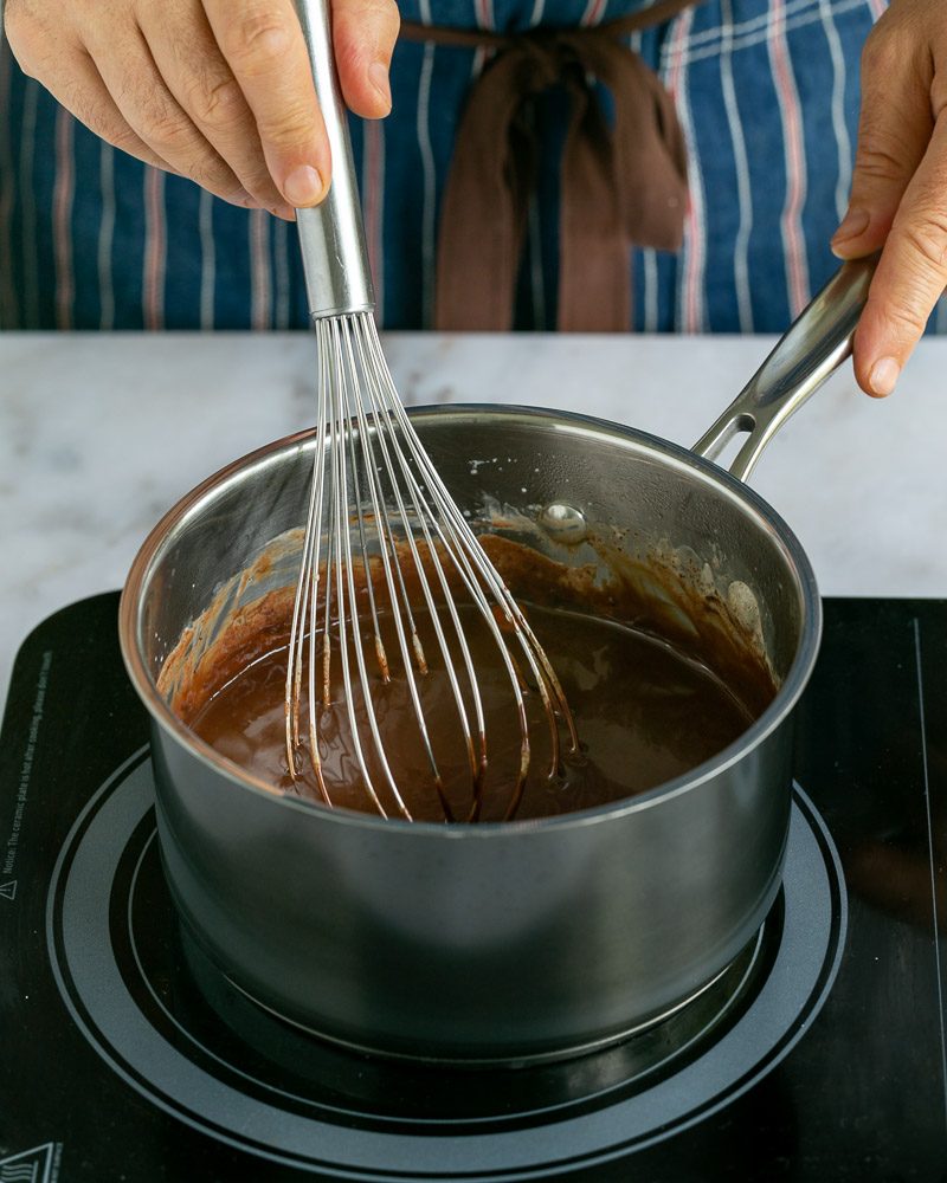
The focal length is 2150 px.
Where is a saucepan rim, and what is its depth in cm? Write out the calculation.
Position in the image: (516, 825)
Endpoints: (118, 635), (819, 626)
Apparent span = √((819 - 118)² + (635 - 626)²) = 701 px
Physical span ≈ 17.2 cm
Depth = focal length · physical span / apparent span = 2150 · 17.2 / 701 = 52.8 cm
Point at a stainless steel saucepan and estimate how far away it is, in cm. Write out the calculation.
Position in the image: (498, 884)
Endpoints: (285, 1014), (865, 263)
Apparent span = √((865 - 285)² + (1014 - 263)²) = 949 px
Physical span ≈ 23.5 cm
Depth = focal length · physical span / apparent span = 2150 · 23.5 / 949 = 53.2 cm
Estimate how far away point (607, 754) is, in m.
0.621
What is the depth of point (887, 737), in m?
0.642
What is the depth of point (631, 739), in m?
0.627
